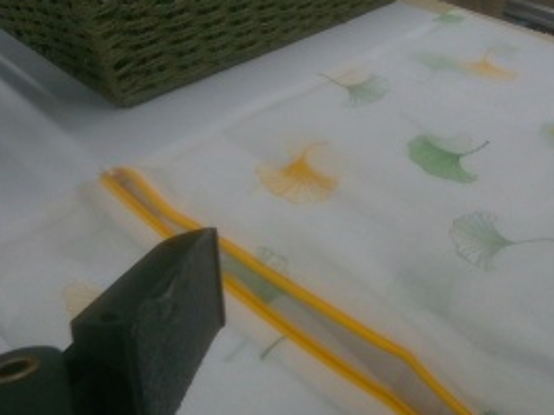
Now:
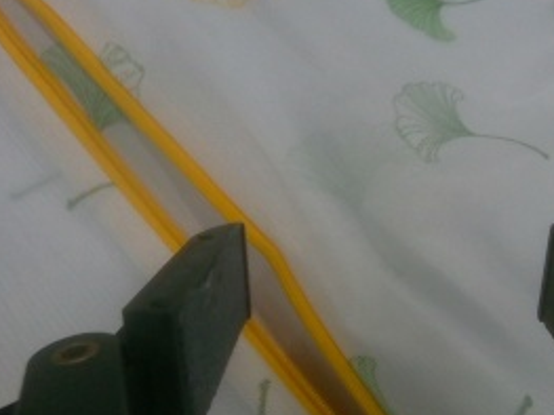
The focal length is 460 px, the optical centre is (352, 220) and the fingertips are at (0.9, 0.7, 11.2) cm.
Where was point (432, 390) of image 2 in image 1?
out of view
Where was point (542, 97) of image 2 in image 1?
out of view
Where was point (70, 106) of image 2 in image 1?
[244, 292]
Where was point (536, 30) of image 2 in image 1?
[534, 154]
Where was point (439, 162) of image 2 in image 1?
[495, 269]
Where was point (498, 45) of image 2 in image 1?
[509, 173]
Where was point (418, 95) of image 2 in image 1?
[464, 226]
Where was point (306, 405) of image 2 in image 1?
out of view
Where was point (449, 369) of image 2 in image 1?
[551, 410]
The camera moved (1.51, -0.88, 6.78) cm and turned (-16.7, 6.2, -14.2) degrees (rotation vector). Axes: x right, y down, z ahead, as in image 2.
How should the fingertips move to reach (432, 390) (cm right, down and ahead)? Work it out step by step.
Match in image 1: out of view, so can't triangulate
Depth ~ 13.2 cm
Right of the camera = (x - centre x) * depth / focal length = (432 - 352) * 13.2 / 460 = 2.3 cm
Down from the camera = (y - centre y) * depth / focal length = (390 - 220) * 13.2 / 460 = 4.9 cm
From the fingertips = (right, down, depth) - fingertips = (2.3, 4.9, 13.2) - (0.9, 0.7, 11.2) = (1.4, 4.2, 2.0) cm
Would closing now pinch that exact spot? no
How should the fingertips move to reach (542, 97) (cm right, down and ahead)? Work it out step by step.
Match in image 1: out of view, so can't triangulate
Depth ~ 21.0 cm
Right of the camera = (x - centre x) * depth / focal length = (542 - 352) * 21.0 / 460 = 8.7 cm
Down from the camera = (y - centre y) * depth / focal length = (97 - 220) * 21.0 / 460 = -5.6 cm
From the fingertips = (right, down, depth) - fingertips = (8.7, -5.6, 21.0) - (0.9, 0.7, 11.2) = (7.8, -6.3, 9.8) cm
Would closing now pinch that exact spot? no
